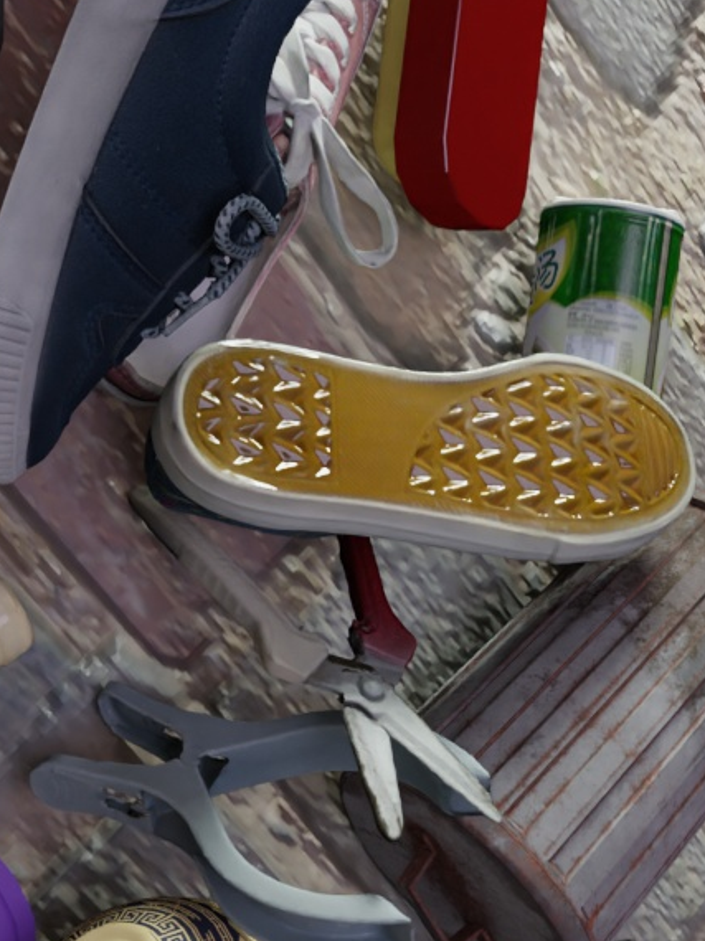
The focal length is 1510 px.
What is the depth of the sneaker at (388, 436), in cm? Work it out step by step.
Edge pixels: (148, 439), (694, 470)
Real size across the view ~ 21.8 cm
Size in the image = sqrt((694 - 148)**2 + (470 - 439)**2) = 547 px
Depth = focal length * real size / size in the image = 1510 * 21.8 / 547 = 60.2 cm
